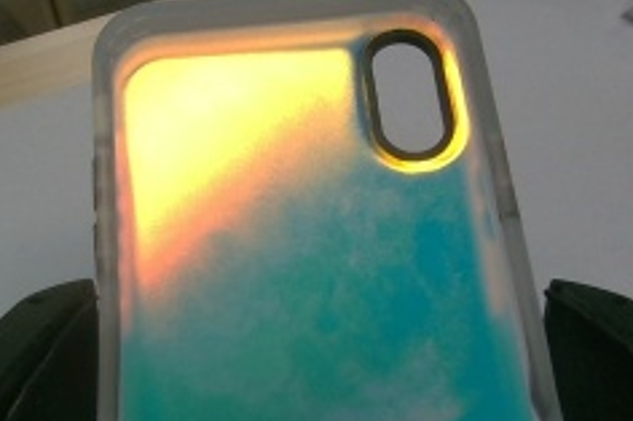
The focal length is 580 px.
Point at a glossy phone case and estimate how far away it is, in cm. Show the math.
Location: (325, 360)
Edges: (101, 296), (536, 290)
Span in the image = √((536 - 101)² + (296 - 290)²) = 435 px
Actual span ≈ 6.6 cm
Depth = focal length × actual span / span in the image = 580 × 6.6 / 435 = 8.8 cm
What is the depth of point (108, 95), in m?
0.09
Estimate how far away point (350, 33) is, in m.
0.10
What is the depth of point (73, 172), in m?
0.26
